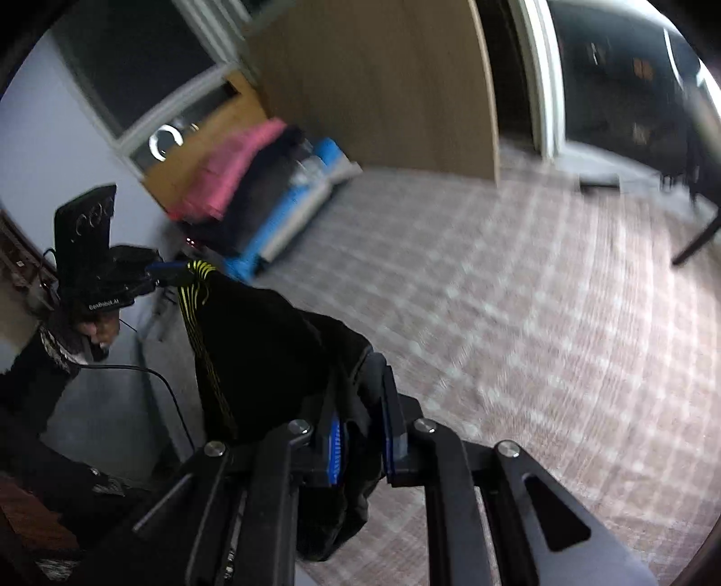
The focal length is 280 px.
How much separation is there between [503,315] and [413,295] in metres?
0.116

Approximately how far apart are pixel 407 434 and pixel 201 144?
2.489 ft

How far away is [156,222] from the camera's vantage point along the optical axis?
1.865ft

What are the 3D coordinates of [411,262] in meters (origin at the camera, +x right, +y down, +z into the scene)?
(0.074, -0.054, 0.378)

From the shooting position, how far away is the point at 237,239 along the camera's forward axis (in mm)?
383

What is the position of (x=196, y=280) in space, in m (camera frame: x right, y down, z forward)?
(-0.143, -0.018, 0.218)

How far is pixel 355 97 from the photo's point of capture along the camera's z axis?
1.317ft

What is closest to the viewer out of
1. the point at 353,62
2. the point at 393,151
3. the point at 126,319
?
the point at 353,62

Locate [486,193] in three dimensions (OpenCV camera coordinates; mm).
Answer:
(208, -173, 391)

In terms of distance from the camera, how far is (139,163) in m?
0.484

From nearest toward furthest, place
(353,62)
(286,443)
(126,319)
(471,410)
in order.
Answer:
(286,443)
(471,410)
(353,62)
(126,319)

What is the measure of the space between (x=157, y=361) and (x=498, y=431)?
651 millimetres

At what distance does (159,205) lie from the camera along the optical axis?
0.558 m

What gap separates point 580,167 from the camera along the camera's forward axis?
12.84 inches

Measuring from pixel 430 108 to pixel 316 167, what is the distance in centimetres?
22.2

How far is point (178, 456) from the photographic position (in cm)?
34.3

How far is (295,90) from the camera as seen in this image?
46.5cm

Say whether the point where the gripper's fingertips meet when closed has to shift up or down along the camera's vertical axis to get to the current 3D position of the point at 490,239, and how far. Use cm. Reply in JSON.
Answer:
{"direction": "up", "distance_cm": 12.1}

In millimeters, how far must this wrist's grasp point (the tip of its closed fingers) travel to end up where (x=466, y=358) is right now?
188

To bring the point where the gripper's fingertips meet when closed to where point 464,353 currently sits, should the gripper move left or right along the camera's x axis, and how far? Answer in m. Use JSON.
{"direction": "right", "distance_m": 0.114}

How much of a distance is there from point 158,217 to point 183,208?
7.97 inches

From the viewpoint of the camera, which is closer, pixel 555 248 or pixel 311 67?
pixel 555 248

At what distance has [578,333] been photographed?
23.1 cm

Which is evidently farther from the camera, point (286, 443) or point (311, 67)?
point (311, 67)

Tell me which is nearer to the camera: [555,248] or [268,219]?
[555,248]

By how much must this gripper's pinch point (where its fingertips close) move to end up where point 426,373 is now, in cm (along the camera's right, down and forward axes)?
(7.3, 4.1, 15.6)

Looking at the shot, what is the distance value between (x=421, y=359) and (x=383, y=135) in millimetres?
388
